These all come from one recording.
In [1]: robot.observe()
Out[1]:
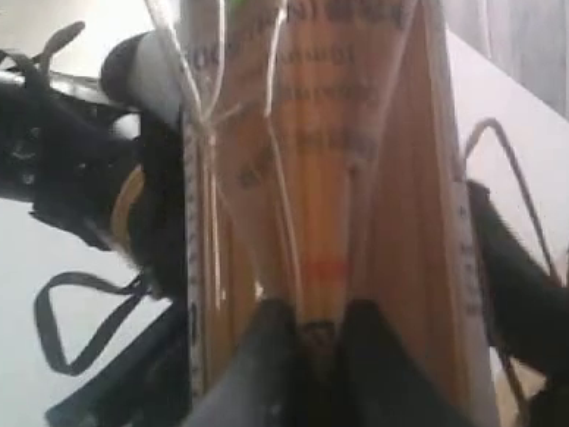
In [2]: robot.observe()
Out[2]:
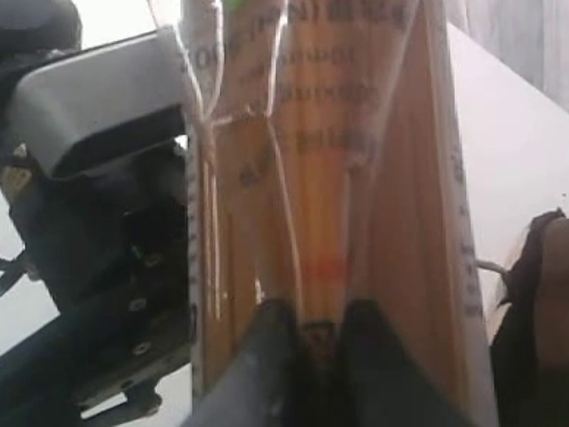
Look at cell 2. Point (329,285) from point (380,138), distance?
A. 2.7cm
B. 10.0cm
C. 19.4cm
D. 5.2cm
A

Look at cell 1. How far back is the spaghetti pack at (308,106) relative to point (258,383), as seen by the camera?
2.1cm

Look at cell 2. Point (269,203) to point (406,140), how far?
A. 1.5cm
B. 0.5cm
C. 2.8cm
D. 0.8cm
C

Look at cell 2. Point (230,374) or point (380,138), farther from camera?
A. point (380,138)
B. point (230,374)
A

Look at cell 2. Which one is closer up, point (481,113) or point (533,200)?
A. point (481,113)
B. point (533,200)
B

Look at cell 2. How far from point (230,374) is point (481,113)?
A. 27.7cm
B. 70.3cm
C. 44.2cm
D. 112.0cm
B

